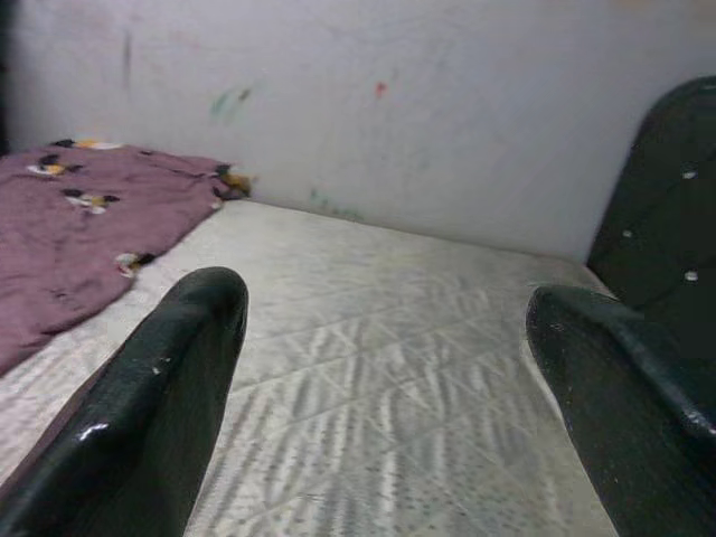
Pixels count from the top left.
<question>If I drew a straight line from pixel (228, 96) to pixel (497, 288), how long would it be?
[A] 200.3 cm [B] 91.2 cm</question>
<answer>B</answer>
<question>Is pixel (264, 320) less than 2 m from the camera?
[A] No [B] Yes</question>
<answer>B</answer>
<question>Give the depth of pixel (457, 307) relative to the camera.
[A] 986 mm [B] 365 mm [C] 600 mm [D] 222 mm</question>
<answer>A</answer>
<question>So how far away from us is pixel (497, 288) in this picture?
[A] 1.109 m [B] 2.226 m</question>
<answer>A</answer>
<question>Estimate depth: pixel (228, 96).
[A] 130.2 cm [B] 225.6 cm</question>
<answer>A</answer>
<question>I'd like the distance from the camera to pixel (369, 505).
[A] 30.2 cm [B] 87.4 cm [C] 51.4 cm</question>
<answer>C</answer>
